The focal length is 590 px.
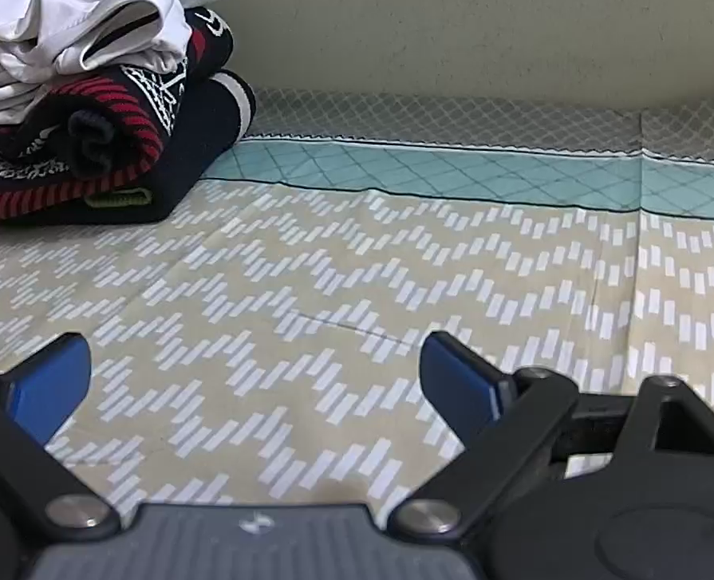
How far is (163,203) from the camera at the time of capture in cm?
36.6

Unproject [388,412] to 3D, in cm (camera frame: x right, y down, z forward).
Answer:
(1.2, 4.3, 20.8)

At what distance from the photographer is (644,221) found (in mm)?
282

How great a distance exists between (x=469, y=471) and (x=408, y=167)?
1.110ft

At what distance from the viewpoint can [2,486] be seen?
59 millimetres

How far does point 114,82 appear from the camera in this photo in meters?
0.326

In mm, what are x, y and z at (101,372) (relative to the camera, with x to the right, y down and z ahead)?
(-111, 39, 246)

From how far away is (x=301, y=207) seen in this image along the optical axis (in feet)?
1.193

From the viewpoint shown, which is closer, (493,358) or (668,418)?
(668,418)

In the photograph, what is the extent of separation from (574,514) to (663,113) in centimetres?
42.9

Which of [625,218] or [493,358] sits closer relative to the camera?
[493,358]

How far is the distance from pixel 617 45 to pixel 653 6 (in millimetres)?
45

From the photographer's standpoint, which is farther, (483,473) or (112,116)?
(112,116)

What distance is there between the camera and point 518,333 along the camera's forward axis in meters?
0.233

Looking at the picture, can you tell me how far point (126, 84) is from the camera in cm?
33.0

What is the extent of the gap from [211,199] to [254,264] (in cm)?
10.3

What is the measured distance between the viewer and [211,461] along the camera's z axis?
7.80 inches

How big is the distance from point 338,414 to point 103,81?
0.825 feet

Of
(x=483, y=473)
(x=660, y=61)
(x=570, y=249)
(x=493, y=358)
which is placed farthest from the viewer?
(x=660, y=61)

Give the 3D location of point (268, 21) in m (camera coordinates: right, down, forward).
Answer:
(-0.078, -0.251, 0.515)

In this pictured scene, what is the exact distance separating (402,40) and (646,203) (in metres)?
0.272

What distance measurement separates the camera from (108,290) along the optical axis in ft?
0.998

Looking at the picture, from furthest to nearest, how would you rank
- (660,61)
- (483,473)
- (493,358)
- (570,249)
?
(660,61), (570,249), (493,358), (483,473)
